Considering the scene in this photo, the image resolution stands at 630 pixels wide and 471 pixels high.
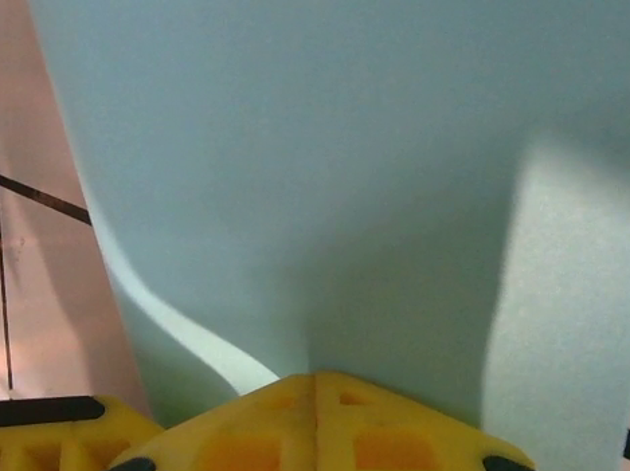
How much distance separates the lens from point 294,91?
85mm

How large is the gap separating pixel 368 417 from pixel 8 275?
16.3 cm

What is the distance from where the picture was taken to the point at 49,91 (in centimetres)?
14.5

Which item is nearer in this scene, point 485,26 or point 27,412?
point 485,26

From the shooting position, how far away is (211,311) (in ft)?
0.364

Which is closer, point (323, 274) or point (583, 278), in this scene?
point (583, 278)

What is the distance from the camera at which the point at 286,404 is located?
0.081 metres

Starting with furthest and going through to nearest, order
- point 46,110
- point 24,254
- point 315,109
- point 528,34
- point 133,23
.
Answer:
point 24,254, point 46,110, point 133,23, point 315,109, point 528,34

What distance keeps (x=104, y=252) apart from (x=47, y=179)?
0.036m

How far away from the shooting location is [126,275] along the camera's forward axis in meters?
0.132

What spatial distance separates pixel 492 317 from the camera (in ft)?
0.239

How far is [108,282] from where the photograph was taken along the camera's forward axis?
141mm

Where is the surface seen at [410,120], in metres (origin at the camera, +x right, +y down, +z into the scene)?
(0.013, -0.016, 0.073)

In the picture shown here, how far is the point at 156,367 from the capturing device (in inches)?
5.10

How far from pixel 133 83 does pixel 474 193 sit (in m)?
0.080

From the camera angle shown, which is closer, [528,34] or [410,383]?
[528,34]

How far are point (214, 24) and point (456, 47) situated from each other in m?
0.046

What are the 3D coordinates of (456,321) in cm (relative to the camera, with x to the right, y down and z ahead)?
(2.0, 1.2, 7.6)

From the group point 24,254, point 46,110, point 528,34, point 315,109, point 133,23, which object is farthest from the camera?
point 24,254

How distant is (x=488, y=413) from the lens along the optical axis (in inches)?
3.01

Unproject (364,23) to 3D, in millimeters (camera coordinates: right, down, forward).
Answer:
(7, -30, 74)

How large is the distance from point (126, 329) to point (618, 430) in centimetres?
11.1

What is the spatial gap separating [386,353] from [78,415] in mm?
70
